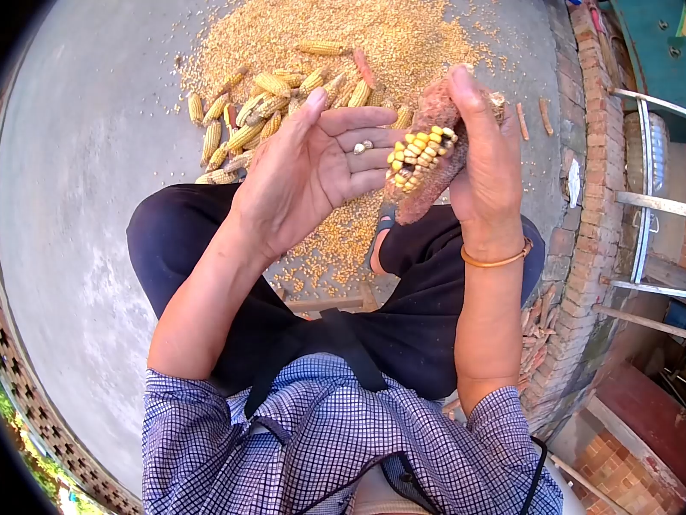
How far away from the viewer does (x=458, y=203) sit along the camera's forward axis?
20.3 centimetres

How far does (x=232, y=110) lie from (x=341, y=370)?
656mm

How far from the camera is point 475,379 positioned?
0.272 meters

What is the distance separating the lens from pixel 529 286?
0.267 metres

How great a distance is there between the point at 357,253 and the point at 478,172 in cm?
59.9

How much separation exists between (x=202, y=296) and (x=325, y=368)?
0.651 feet

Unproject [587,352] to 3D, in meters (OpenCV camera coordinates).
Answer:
(1.211, 0.491, 0.830)

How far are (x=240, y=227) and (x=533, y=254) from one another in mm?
303

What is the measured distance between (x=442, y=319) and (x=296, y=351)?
0.212m

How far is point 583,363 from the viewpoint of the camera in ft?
2.832

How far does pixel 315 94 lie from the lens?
15.5 centimetres

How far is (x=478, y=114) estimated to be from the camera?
0.130 m

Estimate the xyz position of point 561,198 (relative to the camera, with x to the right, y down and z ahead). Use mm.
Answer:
(825, -227, 733)

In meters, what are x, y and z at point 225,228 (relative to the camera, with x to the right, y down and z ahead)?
(-0.088, -0.021, 0.182)

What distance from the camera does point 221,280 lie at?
19.9 cm

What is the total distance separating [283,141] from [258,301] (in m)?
0.276

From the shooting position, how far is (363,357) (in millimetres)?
345

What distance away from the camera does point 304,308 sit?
0.668 meters
